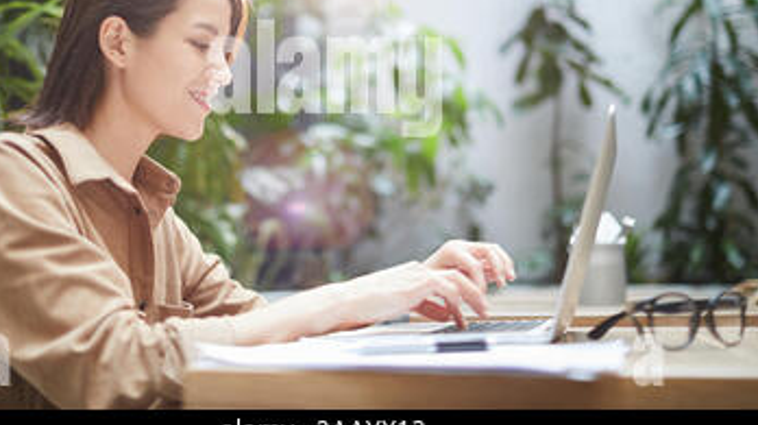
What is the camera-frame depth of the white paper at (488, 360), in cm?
54.1
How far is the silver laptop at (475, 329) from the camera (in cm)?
71.6
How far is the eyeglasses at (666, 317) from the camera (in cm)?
76.9
